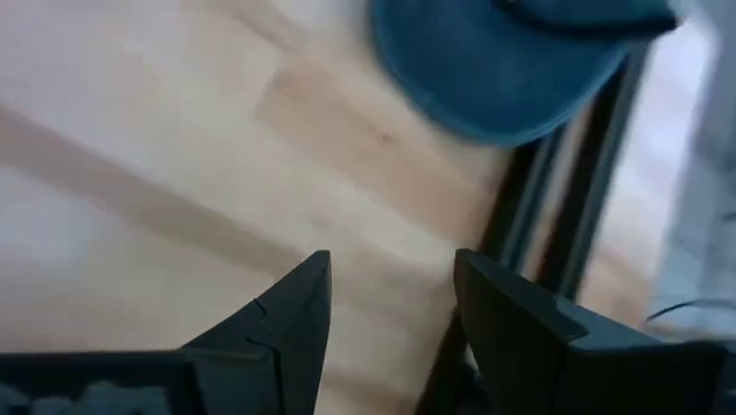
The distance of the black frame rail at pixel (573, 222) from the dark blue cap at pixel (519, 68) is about 11.2 cm.
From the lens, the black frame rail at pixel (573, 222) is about 26.3 cm away.
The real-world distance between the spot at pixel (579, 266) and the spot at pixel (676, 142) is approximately 17.7 cm.
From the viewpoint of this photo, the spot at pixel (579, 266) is 26.1 cm away.
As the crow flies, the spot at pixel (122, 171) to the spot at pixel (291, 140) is 7.8 cm.
